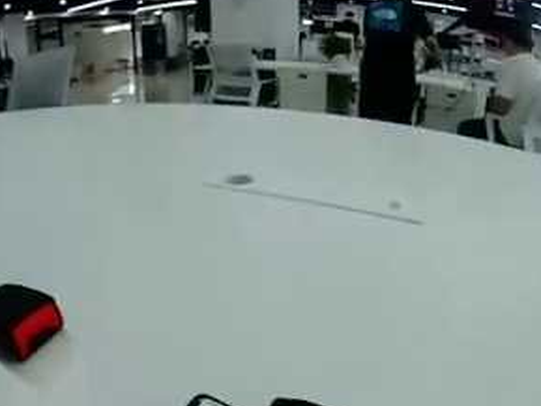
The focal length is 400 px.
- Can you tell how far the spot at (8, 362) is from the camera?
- 22.0 cm.
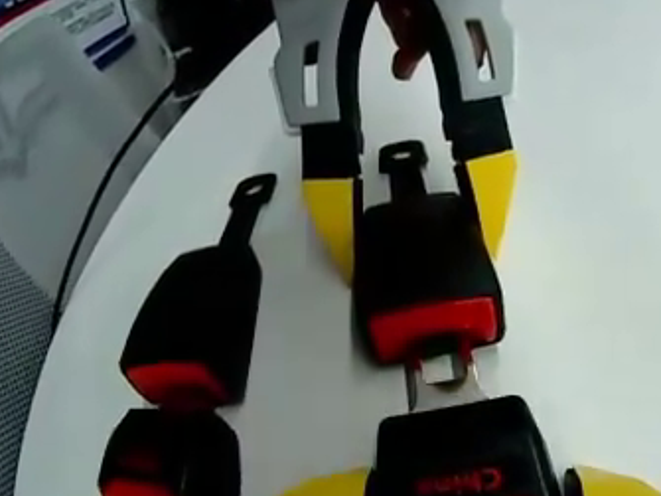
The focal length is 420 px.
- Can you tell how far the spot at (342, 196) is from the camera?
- 16.9 cm.
